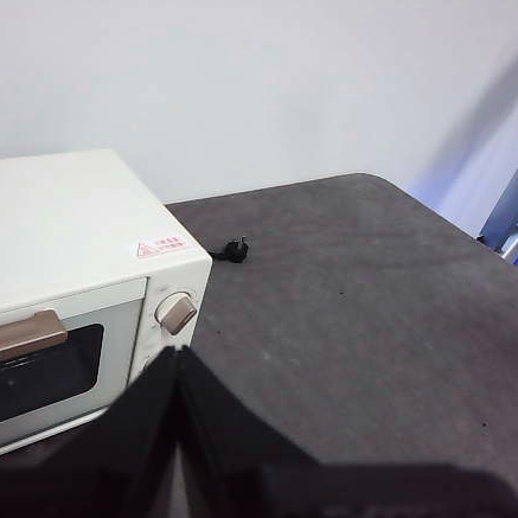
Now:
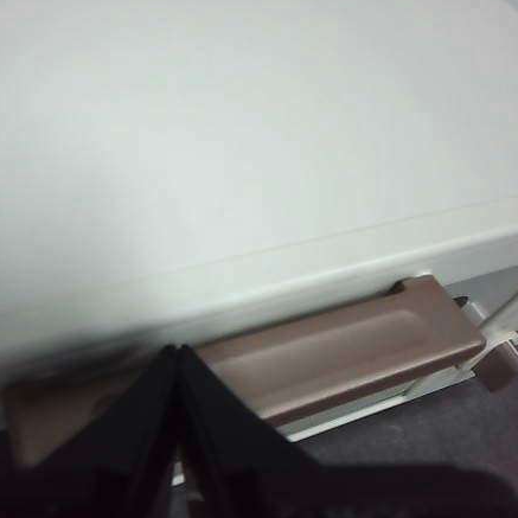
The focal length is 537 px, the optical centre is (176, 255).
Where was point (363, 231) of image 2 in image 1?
[16, 292]
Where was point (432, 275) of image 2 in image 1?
[52, 310]
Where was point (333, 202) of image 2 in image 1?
[6, 282]
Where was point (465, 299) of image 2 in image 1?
[104, 326]
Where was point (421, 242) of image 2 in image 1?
[42, 294]
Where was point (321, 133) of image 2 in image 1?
[11, 254]
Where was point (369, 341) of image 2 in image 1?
[15, 336]
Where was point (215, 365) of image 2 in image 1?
out of view
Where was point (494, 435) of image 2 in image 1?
hidden
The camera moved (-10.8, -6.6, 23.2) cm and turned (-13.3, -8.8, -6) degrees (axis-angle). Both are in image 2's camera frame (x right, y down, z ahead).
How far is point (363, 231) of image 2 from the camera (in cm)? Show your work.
In image 1: (16, 292)
Lens distortion: small
Corrected for the turn = (16, 292) rotated by (13.3, 8.8, 6) degrees = (105, 155)
Parallax in x = 105 - 363 = -258 px
Pixels from centre = 105 - 176 = -71 px
Depth = (focal length × move right - pixels from centre × move ahead) / parallax = (537 × (-10.8) - (-71) × 23.2) / (-258) = (-5799.6 - (-1647.2)) / (-258) = -4152.4 / (-258) = 16.1 cm
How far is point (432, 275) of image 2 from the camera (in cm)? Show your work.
In image 1: (52, 310)
Lens distortion: small
Corrected for the turn = (52, 310) rotated by (13.3, 8.8, 6) degrees = (138, 176)
Parallax in x = 138 - 432 = -294 px
Pixels from centre = 138 - 176 = -38 px
Depth = (focal length × move right - pixels from centre × move ahead) / parallax = (537 × (-10.8) - (-38) × 23.2) / (-294) = (-5799.6 - (-881.6)) / (-294) = -4918 / (-294) = 16.7 cm
